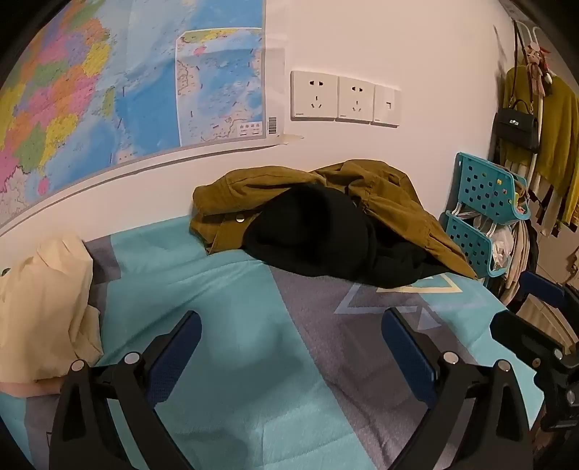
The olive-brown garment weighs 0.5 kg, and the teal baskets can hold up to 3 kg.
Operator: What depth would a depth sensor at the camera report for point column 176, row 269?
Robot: Somewhere near 27.8 centimetres.
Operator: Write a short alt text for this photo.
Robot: A rumpled olive-brown and black garment lies on a bed against a wall with a map, with black gripper parts in the foreground.
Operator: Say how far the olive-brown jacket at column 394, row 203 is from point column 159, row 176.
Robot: I get 36.1 centimetres.
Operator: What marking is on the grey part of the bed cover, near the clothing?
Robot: Triangle outlines
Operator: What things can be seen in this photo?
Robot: A bed, an olive-brown and black garment, a beige bundle, a wall map, wall sockets, teal baskets, a small black bag, hanging clothes and black gripper parts.
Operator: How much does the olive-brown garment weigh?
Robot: The olive-brown garment weighs 0.5 kg.
